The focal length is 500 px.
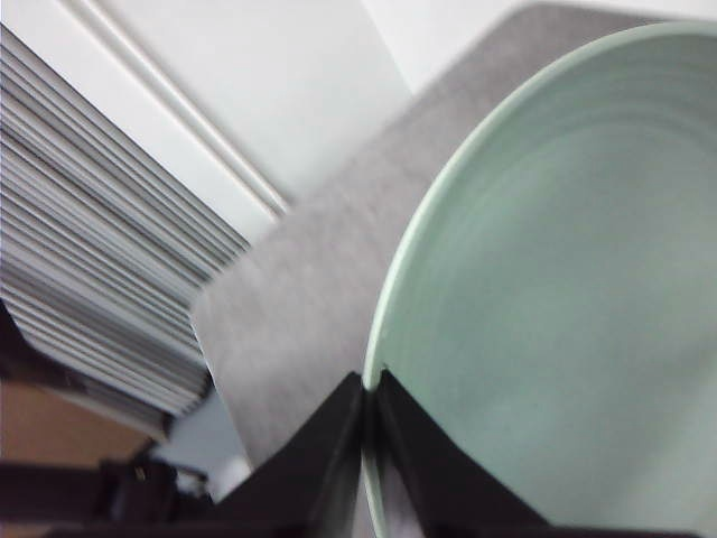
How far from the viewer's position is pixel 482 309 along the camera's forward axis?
0.144m

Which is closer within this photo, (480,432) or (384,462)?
(384,462)

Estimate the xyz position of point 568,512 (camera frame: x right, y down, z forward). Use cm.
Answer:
(7.1, 8.7, 18.1)

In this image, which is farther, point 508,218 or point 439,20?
point 439,20

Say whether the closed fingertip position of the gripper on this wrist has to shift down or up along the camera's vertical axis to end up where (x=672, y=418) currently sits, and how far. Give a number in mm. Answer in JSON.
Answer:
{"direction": "down", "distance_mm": 27}

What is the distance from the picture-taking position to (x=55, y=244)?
1.340m

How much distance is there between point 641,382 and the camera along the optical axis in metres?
0.184

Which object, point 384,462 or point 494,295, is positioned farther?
point 494,295

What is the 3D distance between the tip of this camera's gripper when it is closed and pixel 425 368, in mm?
20

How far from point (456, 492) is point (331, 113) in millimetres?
1536

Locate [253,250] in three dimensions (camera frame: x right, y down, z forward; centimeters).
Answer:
(-18.8, -2.8, 83.7)

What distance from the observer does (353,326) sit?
63.6 cm

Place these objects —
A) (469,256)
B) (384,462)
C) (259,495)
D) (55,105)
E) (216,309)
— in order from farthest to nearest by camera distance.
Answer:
1. (55,105)
2. (216,309)
3. (469,256)
4. (384,462)
5. (259,495)

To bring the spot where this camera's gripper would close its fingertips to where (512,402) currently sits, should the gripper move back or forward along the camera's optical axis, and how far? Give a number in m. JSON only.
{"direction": "forward", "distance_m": 0.033}

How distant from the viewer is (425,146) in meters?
0.763

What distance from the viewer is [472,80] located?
80.0 cm

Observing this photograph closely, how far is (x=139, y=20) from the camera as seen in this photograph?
1.184 meters

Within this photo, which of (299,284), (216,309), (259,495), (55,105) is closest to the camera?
(259,495)

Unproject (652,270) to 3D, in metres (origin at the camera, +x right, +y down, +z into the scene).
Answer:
(0.094, 0.001, 0.167)

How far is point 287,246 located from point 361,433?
0.701 metres

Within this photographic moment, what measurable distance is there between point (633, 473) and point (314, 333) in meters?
0.504

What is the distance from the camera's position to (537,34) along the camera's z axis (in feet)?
2.564

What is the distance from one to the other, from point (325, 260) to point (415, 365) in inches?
23.81

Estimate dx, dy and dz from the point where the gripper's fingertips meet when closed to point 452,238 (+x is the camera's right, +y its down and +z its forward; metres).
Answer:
(0.021, -0.037, 0.009)

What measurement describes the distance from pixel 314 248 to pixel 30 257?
0.976m

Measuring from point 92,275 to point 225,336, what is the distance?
0.887 meters

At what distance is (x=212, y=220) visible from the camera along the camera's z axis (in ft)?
5.021
